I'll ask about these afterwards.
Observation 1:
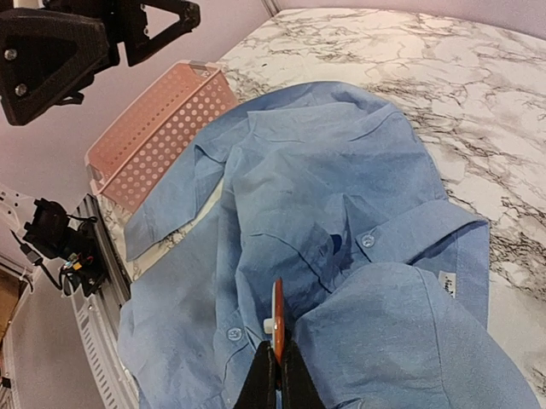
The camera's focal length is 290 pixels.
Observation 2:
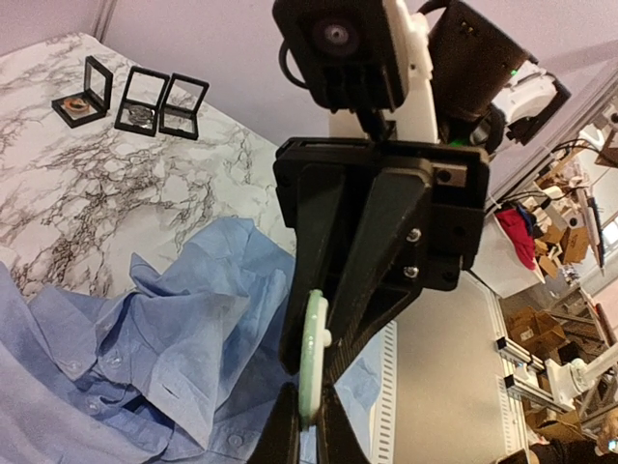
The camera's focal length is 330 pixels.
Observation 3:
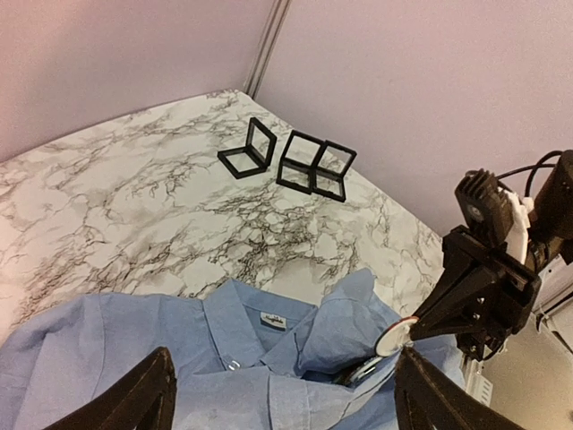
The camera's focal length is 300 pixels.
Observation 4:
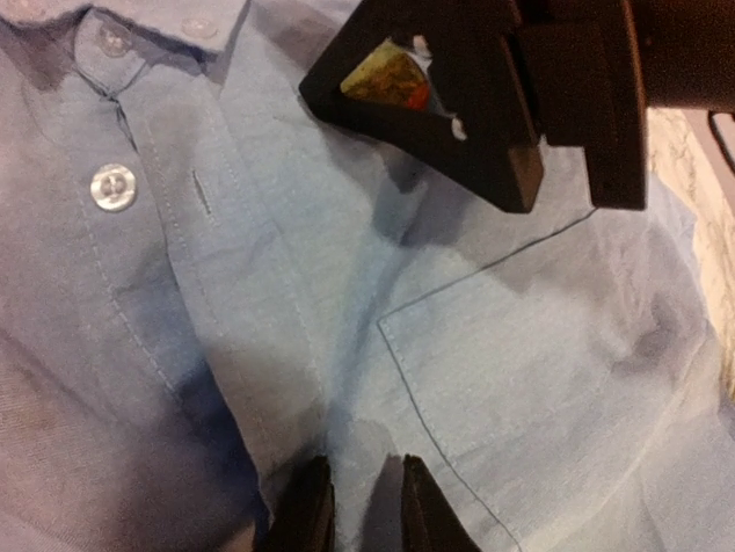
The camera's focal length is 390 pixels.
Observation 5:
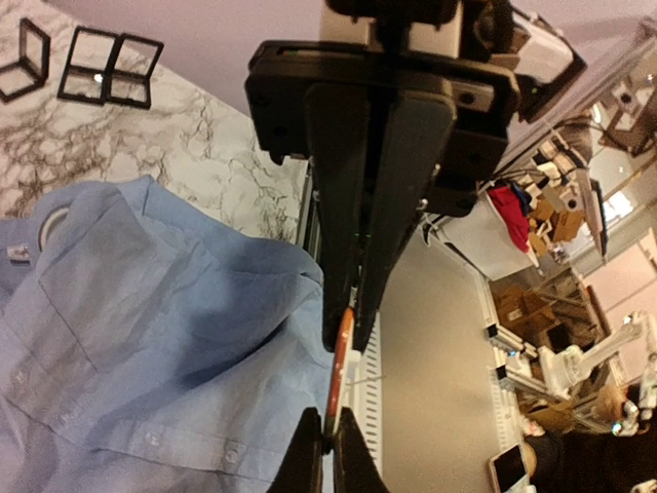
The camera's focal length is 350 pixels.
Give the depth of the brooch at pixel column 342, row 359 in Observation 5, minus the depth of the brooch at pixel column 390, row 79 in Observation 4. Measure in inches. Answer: -1.7 inches
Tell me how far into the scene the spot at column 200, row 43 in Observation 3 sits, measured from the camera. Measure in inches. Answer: 22.7 inches
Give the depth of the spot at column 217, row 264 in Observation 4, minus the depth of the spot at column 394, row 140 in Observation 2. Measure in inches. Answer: -2.0 inches
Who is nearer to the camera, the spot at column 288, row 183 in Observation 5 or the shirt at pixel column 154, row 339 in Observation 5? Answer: The shirt at pixel column 154, row 339 in Observation 5
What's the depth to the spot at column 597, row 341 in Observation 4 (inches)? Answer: 5.5 inches
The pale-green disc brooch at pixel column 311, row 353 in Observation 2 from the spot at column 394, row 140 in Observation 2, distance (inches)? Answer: 4.0 inches
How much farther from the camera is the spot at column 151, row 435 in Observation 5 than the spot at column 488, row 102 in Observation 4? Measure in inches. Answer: 5.1 inches
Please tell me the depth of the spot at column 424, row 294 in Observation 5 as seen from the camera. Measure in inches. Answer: 25.7 inches
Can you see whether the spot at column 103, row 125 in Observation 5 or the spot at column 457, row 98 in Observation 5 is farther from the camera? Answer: The spot at column 103, row 125 in Observation 5
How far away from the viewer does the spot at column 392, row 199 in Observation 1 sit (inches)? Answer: 10.7 inches
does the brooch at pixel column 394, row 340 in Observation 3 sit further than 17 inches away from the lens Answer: No
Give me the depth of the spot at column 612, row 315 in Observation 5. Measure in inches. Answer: 94.6 inches
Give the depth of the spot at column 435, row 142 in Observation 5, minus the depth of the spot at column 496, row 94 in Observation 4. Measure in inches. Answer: 0.9 inches
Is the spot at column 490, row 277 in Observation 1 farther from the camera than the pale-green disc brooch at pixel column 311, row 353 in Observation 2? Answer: Yes
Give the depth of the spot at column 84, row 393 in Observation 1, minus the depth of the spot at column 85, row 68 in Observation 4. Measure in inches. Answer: 9.3 inches
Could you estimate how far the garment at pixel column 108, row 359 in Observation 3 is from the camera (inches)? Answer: 9.4 inches
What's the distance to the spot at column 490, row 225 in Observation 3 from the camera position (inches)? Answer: 7.0 inches
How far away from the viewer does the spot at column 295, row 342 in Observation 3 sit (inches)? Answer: 12.2 inches
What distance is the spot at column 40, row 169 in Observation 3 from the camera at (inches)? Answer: 14.7 inches
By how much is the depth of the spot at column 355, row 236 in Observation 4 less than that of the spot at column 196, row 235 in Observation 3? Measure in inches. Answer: 11.9 inches
